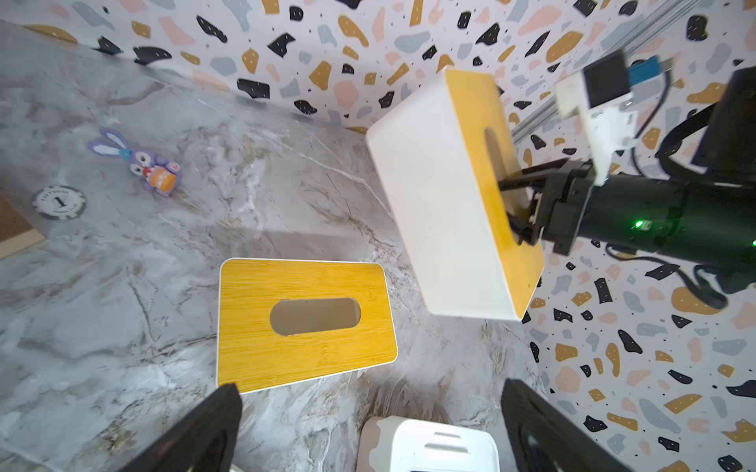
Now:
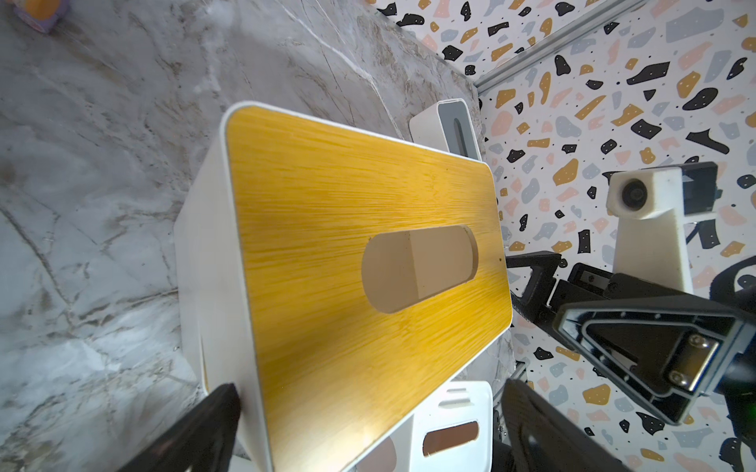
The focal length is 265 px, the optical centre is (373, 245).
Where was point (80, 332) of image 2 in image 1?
[157, 360]
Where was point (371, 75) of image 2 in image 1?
[364, 179]
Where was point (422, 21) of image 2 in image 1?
hidden
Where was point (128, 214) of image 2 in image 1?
[193, 287]
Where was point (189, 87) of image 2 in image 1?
[236, 209]
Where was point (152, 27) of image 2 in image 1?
[219, 182]
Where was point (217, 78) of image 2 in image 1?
[253, 201]
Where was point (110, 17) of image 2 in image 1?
[199, 182]
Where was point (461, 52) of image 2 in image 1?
hidden
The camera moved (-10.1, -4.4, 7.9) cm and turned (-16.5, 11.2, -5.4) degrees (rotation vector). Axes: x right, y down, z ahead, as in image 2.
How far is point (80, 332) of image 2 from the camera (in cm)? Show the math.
Same point in image 1: (157, 360)
Lens distortion: small, but non-square pixels can throw off triangulation
Estimated depth ≈ 18.3 cm
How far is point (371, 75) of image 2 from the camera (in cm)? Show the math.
Same point in image 1: (364, 179)
Lens distortion: small, but non-square pixels can throw off triangulation
Estimated depth ≈ 42.0 cm
